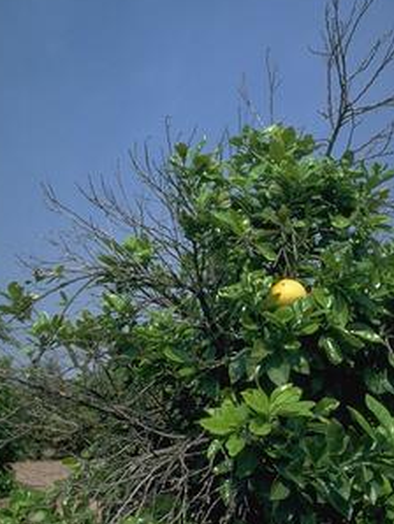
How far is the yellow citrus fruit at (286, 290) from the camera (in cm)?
293.8
